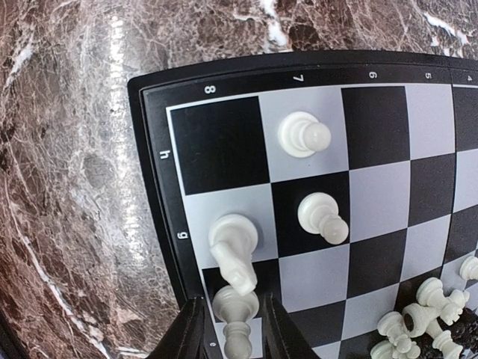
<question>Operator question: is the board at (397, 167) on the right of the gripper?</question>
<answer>yes</answer>
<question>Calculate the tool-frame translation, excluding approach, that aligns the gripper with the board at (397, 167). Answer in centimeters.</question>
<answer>right by 6.9 centimeters and up by 5.2 centimeters</answer>
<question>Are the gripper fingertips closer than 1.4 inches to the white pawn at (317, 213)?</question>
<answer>no</answer>
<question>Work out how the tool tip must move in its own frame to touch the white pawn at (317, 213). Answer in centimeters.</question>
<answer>right by 3.0 centimeters, up by 3.9 centimeters and forward by 1.1 centimeters</answer>
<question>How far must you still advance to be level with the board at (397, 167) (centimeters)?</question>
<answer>approximately 2.4 centimeters</answer>
